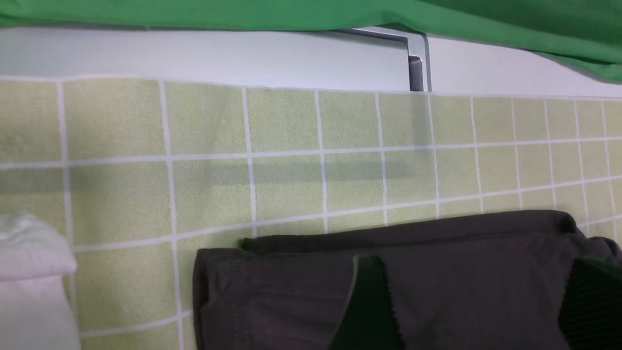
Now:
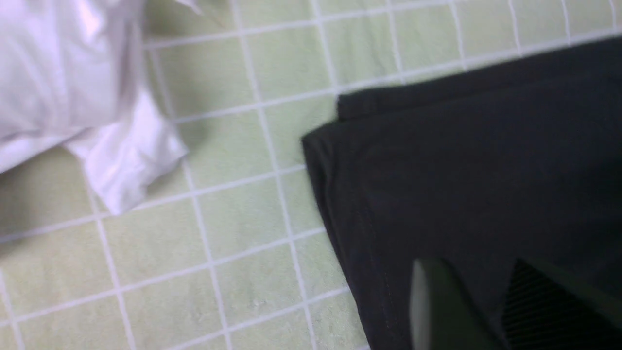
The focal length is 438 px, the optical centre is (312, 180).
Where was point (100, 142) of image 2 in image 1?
out of view
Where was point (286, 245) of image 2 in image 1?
out of view
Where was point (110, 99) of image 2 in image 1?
out of view
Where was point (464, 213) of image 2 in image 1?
out of view
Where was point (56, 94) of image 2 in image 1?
out of view
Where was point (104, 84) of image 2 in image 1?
out of view
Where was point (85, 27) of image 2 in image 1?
out of view
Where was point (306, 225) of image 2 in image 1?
out of view
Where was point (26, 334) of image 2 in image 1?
out of view
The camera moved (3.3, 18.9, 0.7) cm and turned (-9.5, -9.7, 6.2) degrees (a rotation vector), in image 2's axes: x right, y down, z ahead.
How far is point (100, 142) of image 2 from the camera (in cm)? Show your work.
In image 1: out of view, so can't triangulate
Depth by eye: about 19.5 cm
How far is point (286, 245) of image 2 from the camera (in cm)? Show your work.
In image 1: out of view, so can't triangulate
Depth by eye: about 25.3 cm
